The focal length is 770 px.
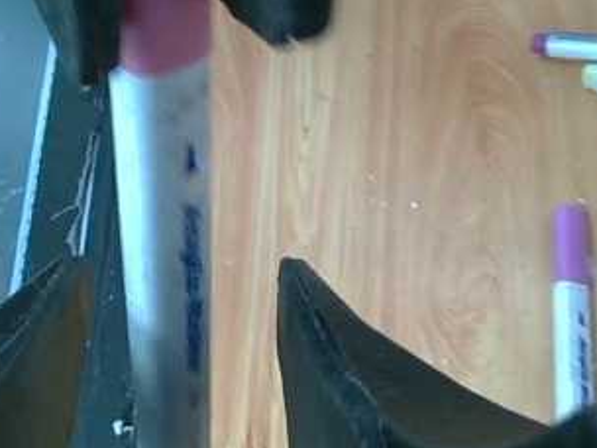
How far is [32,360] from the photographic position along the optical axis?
100mm

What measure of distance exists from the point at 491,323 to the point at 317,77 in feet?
0.512

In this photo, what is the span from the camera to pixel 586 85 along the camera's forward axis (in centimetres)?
32.1

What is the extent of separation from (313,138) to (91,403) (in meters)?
0.192

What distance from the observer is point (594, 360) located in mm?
298

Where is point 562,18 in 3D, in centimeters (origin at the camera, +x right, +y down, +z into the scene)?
(11.3, -8.9, 33.7)

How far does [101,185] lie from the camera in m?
0.463

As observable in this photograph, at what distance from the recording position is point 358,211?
367 millimetres

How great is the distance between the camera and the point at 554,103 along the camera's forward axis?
0.330m

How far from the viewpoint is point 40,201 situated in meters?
0.490

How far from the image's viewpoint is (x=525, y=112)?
0.336 m

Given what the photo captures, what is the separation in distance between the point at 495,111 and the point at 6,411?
29.0 cm

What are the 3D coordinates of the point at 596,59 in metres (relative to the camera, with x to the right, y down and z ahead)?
(0.120, -0.067, 0.321)

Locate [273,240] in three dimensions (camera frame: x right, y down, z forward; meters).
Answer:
(-0.013, 0.008, 0.388)

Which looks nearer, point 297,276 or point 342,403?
point 342,403

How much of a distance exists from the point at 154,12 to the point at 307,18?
0.021 meters

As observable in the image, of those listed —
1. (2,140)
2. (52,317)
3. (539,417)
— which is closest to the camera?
(52,317)

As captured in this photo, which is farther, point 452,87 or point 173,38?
point 452,87

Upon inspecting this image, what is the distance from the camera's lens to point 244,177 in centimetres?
40.8

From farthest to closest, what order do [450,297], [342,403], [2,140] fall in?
[2,140] > [450,297] > [342,403]

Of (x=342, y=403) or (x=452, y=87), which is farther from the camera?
(x=452, y=87)

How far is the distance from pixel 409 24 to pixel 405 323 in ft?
0.478
